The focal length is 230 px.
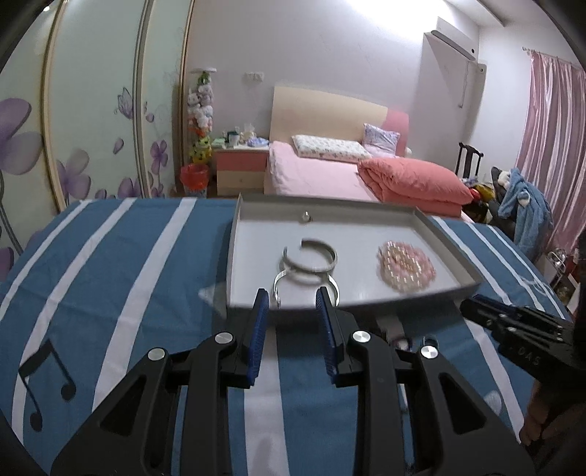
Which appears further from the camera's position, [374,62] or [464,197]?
[374,62]

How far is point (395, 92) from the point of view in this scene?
6.118 feet

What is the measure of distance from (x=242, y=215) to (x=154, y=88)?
1552 mm

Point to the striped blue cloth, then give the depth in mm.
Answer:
(121, 278), 201 mm

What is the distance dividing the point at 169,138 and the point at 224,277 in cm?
189.8

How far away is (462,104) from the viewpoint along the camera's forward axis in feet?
6.38

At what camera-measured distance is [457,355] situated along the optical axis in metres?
0.17

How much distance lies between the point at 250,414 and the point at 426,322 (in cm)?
20.1

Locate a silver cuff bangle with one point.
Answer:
(310,258)

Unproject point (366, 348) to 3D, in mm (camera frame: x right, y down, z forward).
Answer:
(25, 37, 67)

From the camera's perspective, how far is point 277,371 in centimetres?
15.7

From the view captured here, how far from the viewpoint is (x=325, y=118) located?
193.5cm

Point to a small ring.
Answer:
(305, 217)

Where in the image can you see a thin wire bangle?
(279,286)

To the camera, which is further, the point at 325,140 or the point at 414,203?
the point at 325,140

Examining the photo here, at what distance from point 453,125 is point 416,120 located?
0.68 meters

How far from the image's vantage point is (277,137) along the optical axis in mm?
1980

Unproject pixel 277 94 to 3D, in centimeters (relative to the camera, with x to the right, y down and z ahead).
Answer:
(-13.9, -130.7, 176.3)

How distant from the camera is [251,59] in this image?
1.57 meters

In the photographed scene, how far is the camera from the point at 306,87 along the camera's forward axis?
1.79 meters

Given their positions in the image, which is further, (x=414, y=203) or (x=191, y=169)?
(x=191, y=169)
